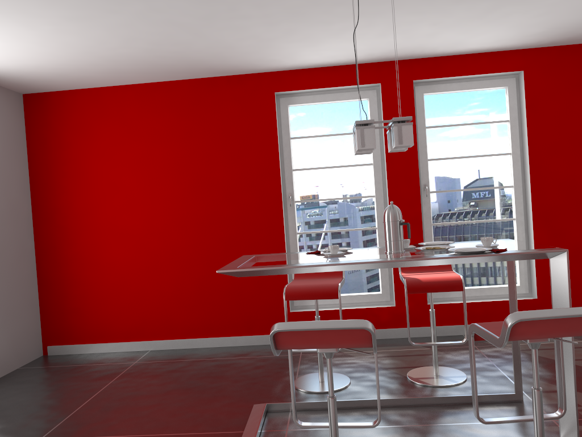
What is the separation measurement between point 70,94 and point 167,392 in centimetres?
306

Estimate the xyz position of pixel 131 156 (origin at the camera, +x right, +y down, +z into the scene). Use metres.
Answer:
(-1.56, -0.60, 4.92)

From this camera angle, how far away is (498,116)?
4.77 meters

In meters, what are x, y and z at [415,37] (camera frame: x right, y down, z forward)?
(1.01, -1.47, 4.09)

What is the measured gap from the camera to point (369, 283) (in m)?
4.90

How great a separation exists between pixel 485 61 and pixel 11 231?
4.65 m

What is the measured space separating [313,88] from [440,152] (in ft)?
4.47

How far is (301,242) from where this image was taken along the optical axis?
16.2ft

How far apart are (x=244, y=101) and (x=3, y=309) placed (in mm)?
2872

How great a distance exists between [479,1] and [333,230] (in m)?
2.34

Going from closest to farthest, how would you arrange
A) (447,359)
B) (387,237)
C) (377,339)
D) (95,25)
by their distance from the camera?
(387,237)
(95,25)
(447,359)
(377,339)

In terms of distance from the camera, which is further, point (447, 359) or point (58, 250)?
point (58, 250)

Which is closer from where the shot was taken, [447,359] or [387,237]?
[387,237]

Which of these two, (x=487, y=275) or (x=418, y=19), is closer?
(x=418, y=19)

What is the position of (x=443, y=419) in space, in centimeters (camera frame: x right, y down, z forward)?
(89, 117, 294)

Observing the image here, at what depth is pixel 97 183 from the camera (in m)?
4.95

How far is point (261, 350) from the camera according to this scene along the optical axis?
15.2 feet

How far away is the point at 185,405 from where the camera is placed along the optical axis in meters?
3.42

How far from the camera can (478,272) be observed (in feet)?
15.8

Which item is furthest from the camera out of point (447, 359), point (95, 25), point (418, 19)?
point (447, 359)

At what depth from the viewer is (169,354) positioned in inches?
187

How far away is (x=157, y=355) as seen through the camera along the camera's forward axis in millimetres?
4721

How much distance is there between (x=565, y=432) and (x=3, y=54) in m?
4.42
